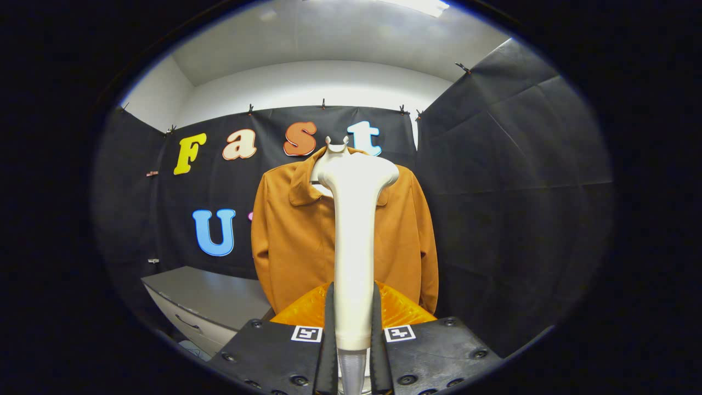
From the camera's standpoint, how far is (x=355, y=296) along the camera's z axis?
10.9 centimetres

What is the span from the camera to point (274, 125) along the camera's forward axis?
94.5 cm

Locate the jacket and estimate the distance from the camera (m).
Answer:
[295,236], 0.396 m

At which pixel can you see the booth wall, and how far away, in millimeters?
(493, 191), 584 millimeters

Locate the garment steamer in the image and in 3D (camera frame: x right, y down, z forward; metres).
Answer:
[353, 230], at (-0.002, 0.022, 0.136)

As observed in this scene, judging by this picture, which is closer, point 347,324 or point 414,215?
point 347,324

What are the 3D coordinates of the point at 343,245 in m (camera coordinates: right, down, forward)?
(-0.009, 0.035, 0.132)

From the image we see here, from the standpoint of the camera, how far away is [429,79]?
134.6 centimetres

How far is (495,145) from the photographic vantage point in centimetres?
54.5

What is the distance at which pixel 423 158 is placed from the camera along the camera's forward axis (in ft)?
3.638

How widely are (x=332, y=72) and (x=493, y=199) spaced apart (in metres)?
1.550

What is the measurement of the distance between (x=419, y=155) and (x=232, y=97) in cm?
153.7

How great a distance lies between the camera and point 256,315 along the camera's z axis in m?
0.300

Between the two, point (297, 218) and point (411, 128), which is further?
point (411, 128)

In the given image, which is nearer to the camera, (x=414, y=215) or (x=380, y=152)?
(x=414, y=215)

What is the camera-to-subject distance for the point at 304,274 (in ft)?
1.261

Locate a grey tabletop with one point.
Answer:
(214, 297)

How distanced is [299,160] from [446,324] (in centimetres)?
104.9

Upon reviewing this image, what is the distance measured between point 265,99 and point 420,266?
143.0 centimetres

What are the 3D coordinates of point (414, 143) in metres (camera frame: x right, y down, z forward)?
(0.420, -0.502, 1.169)

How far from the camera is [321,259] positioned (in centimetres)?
39.4
